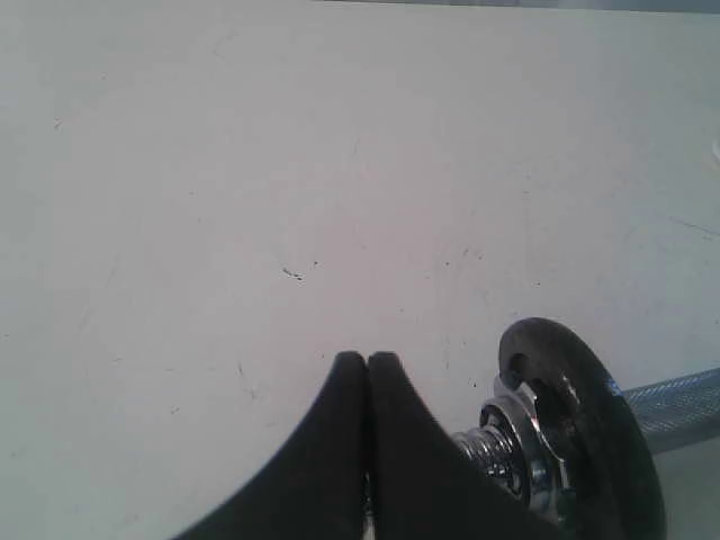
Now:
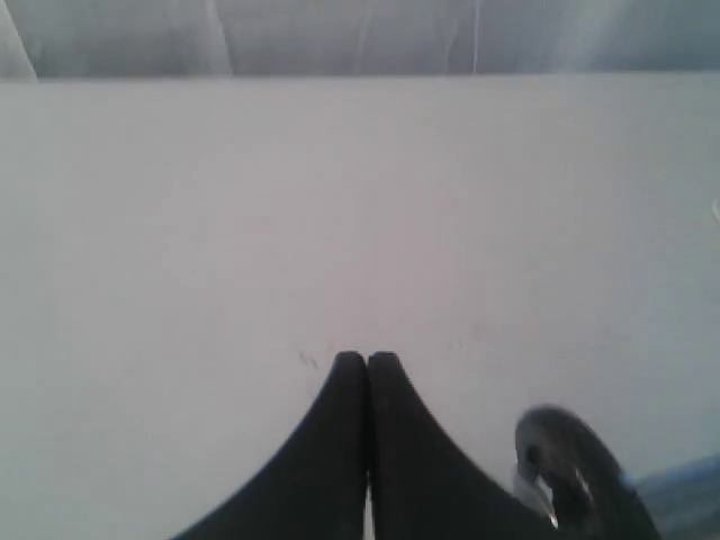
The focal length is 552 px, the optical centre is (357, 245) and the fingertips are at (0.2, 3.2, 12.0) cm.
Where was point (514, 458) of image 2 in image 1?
[497, 368]
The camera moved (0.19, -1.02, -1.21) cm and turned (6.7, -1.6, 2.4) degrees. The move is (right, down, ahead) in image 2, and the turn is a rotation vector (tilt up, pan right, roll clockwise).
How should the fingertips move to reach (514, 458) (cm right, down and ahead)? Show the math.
Same point in image 1: (497, 368)
Lens distortion: small, but the parallax is too slight for a reliable depth
Depth by eye ~ 26.7 cm
Right of the camera = (x - centre x) * depth / focal length = (514 - 357) * 26.7 / 552 = 7.6 cm
Down from the camera = (y - centre y) * depth / focal length = (458 - 245) * 26.7 / 552 = 10.3 cm
From the fingertips = (right, down, depth) - fingertips = (7.6, 10.3, 26.7) - (0.2, 3.2, 12.0) = (7.4, 7.1, 14.7) cm
Between the fingers? no
